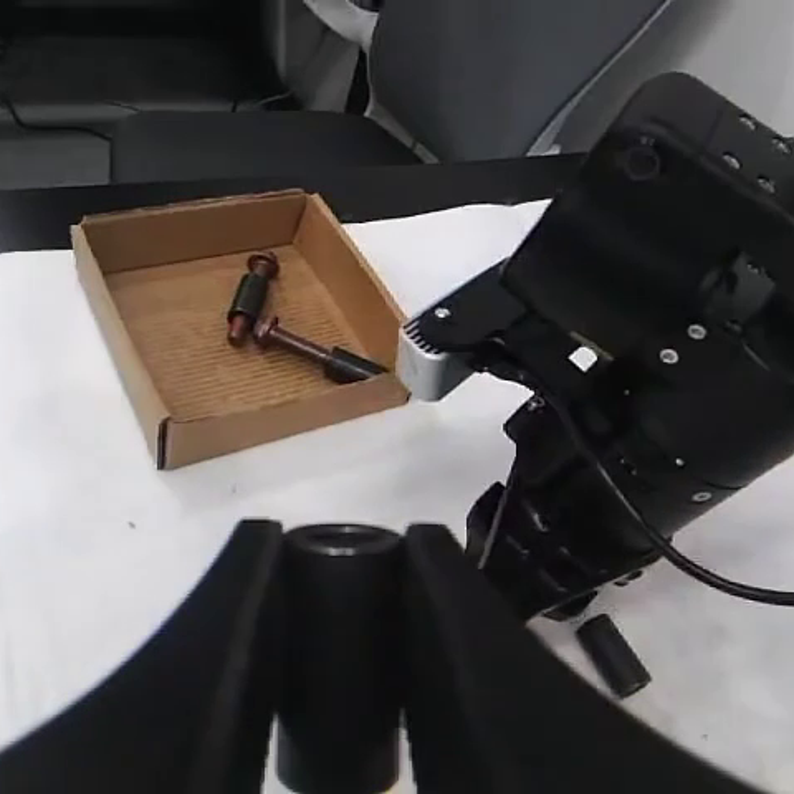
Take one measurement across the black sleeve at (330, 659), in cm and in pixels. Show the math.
Real span ≈ 1.6 cm
Endpoints: (285, 659), (404, 659)
Apparent span = 404 - 285 = 119 px
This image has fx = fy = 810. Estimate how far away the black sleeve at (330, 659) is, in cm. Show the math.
Depth = focal length × real span / apparent span = 810 × 1.6 / 119 = 10.9 cm
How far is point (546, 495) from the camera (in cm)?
29.7
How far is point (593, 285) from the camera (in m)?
0.25
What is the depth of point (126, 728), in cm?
6.7
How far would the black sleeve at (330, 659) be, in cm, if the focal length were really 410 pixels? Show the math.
Depth = focal length × real span / apparent span = 410 × 1.6 / 119 = 5.5 cm
